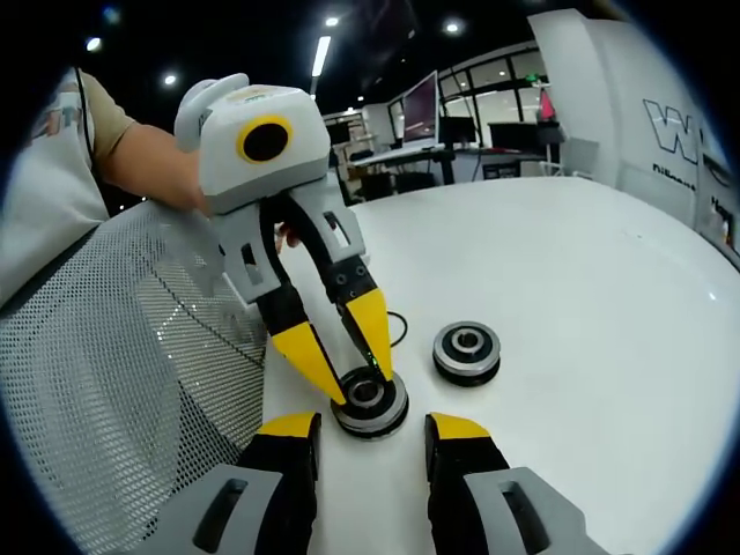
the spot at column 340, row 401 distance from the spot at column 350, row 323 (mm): 42
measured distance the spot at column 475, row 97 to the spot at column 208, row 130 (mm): 4293
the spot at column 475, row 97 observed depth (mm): 2666
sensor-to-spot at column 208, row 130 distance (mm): 77
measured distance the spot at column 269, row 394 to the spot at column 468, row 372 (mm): 135
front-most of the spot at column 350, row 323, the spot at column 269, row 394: spot at column 350, row 323
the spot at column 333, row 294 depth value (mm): 131
